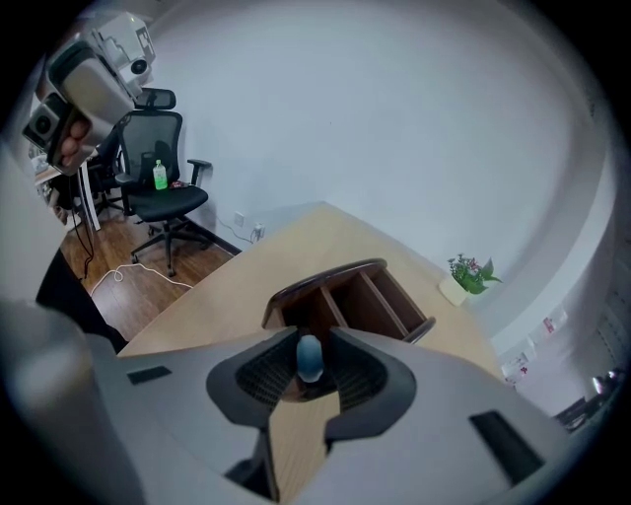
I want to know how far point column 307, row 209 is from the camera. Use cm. 85.8
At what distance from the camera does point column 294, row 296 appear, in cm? 17.5
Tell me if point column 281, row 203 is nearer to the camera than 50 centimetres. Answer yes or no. no
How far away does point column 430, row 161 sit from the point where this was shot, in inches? 21.0
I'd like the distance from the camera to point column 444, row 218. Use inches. 24.8
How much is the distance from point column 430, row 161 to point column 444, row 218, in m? 0.305
